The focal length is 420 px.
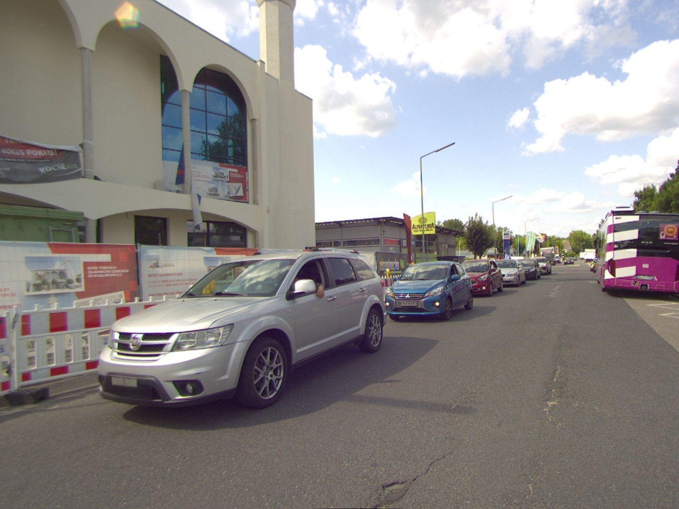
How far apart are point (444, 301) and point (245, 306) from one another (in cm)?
722

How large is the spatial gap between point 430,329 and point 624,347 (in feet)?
11.2

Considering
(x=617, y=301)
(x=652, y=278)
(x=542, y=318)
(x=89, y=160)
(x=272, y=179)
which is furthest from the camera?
(x=272, y=179)

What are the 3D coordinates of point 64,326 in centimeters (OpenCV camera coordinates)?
(-377, 95, 595)

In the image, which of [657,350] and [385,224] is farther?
[385,224]

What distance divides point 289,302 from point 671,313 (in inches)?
421

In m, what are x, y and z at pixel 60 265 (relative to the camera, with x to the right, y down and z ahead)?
(-4.63, 0.18, 7.22)

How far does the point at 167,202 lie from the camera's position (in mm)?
17513

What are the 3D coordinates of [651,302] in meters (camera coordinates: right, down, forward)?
(9.80, 1.44, 12.62)

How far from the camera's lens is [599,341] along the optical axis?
6.87 m

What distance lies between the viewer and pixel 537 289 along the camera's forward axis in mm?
17252

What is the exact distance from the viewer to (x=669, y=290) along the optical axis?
47.6ft

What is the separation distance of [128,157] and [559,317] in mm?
17141

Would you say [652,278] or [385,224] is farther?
[385,224]

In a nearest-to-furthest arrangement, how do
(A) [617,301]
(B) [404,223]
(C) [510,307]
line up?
(C) [510,307] → (A) [617,301] → (B) [404,223]

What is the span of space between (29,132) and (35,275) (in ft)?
37.1

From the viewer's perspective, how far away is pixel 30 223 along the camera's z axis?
28.2 feet

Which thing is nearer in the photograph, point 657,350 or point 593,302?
point 657,350

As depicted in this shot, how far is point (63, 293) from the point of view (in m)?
7.18

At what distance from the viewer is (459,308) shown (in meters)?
12.1

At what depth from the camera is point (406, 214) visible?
34.3 meters

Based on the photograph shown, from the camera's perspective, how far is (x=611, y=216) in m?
15.4

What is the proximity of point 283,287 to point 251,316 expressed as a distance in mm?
732
